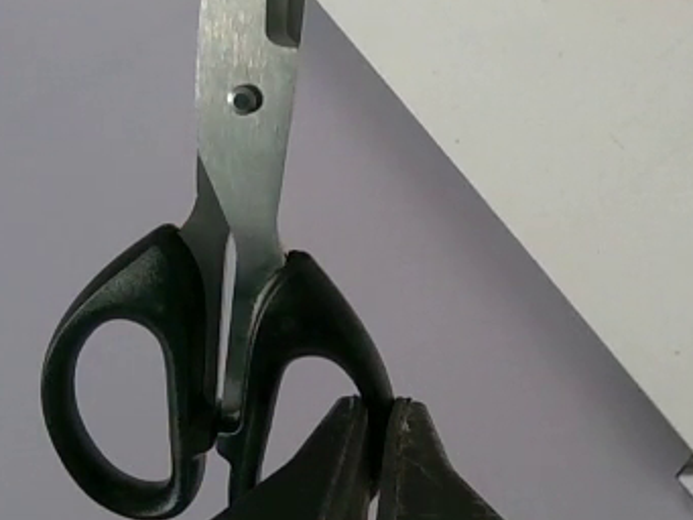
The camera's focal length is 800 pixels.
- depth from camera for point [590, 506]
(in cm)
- 50.5 cm
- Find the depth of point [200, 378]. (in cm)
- 14.6 cm
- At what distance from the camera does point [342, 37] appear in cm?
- 55.8 cm
